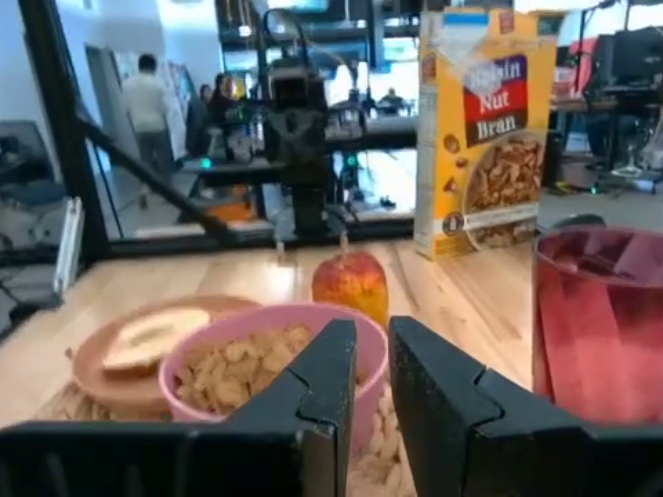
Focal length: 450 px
Depth-wise, of the spot at [267, 298] and the spot at [245, 465], the nearer is the spot at [245, 465].
Of the two, the spot at [120, 260] and the spot at [554, 61], the farther is the spot at [120, 260].
Going straight from the spot at [276, 296] to the spot at [120, 260] covers 33.5 cm.
The actual distance between the spot at [391, 289] and the spot at [267, 298] is close to 16.3 cm.
From the viewpoint of this photo, the spot at [391, 289] is 58.5 cm away.
The camera's distance to the spot at [162, 285] comes out to 63.9 cm.
In this image, the depth of the spot at [276, 296] is roughly 58.6 cm.
